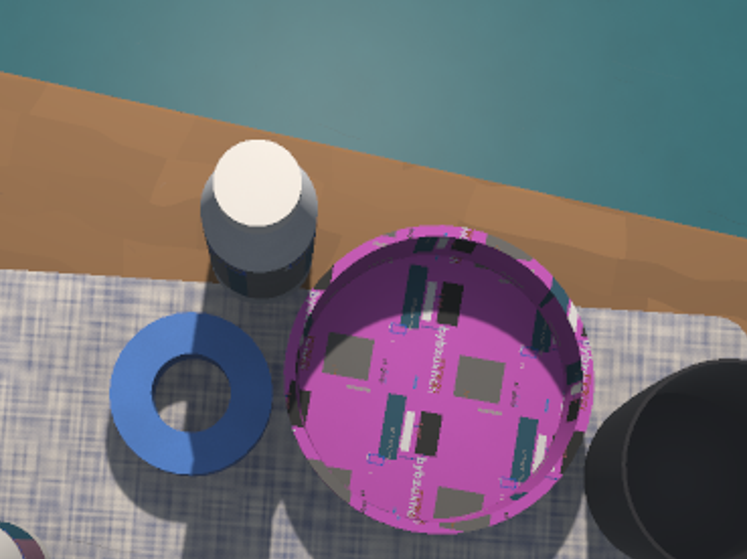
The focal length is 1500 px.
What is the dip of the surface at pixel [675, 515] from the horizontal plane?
0 deg
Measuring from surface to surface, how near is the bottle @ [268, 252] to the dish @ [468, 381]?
0.7 cm
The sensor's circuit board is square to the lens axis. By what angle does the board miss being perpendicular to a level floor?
79 deg
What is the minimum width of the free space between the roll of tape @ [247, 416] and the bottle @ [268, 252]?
1.2 cm
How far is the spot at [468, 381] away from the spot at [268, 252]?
12.9 cm
